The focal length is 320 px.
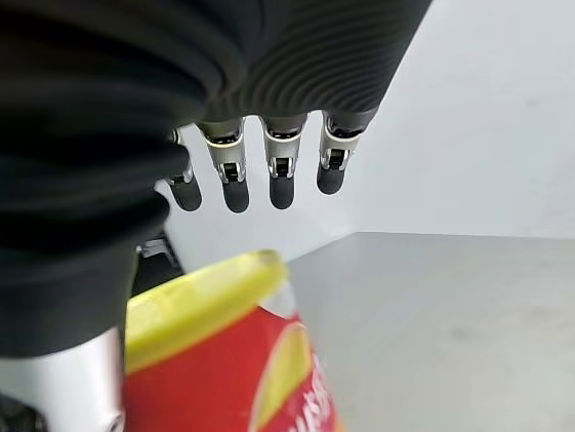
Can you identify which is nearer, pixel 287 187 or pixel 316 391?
pixel 316 391

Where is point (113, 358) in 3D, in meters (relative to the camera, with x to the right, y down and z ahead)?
(-0.036, 0.030, 0.065)

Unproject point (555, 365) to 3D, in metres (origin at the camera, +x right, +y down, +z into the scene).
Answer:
(0.243, 0.137, 0.294)

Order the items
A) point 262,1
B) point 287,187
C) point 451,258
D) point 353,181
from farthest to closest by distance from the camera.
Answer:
point 353,181 → point 451,258 → point 287,187 → point 262,1

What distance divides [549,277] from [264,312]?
0.496 metres

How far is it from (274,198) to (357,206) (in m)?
0.814

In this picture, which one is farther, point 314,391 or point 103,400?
point 314,391

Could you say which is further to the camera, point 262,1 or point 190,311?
point 190,311

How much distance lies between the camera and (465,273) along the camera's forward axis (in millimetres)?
524

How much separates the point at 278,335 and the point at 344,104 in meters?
0.069

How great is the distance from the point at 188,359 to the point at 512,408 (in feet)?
0.995

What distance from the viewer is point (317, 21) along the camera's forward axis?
0.062m

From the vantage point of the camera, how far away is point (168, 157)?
61 millimetres

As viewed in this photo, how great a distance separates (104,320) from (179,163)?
33mm

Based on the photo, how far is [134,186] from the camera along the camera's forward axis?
56 millimetres

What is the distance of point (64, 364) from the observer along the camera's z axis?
0.057 metres

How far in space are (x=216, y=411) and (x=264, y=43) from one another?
0.289 ft

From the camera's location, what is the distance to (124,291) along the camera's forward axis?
0.207 feet

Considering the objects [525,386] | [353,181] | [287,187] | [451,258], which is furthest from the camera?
[353,181]

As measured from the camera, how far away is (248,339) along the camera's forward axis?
3.61 inches

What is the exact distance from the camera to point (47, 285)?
50 mm

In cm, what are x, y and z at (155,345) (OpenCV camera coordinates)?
(-3.6, 3.5, 8.6)

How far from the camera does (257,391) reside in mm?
90
